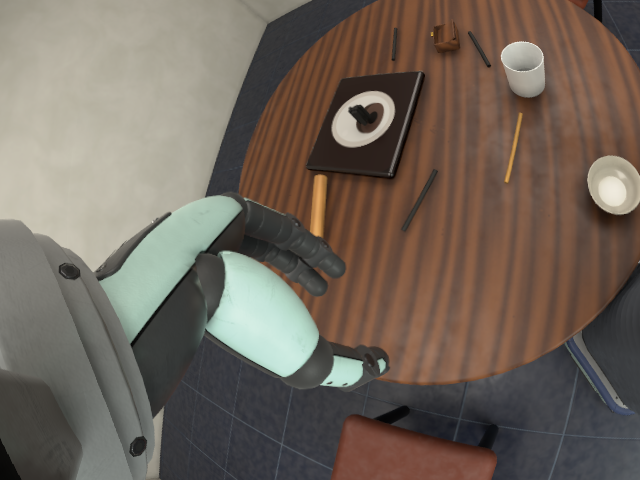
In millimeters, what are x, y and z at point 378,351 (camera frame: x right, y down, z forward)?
(24, 46, 126)

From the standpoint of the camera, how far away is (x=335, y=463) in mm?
908

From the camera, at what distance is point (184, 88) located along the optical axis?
8.187ft

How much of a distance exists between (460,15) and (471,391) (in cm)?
136.3

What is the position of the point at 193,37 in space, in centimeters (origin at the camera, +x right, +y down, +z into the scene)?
(-120.7, -193.2, 249.1)

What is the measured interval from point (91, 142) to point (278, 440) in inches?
94.08

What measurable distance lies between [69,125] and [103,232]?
0.85 m

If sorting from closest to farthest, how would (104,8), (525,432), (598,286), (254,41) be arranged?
(598,286) < (525,432) < (104,8) < (254,41)

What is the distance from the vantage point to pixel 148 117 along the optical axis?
7.408 feet

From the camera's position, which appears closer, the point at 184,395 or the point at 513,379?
the point at 513,379

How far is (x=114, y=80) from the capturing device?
197.3cm

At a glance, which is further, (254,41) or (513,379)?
(254,41)

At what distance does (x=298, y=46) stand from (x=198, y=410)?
3178mm

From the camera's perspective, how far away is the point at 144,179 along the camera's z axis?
2280mm

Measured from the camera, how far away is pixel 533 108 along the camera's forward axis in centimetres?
58.0

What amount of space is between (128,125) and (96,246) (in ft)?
3.19

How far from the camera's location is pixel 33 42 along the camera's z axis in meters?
1.37

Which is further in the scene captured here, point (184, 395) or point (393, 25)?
point (184, 395)

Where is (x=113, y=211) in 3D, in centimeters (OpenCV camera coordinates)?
(-155.9, -21.5, 208.5)

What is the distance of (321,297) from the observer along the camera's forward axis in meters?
0.80

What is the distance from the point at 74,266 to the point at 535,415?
1401 millimetres

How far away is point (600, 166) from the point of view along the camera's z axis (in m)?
0.45

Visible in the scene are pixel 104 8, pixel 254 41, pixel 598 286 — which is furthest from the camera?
pixel 254 41
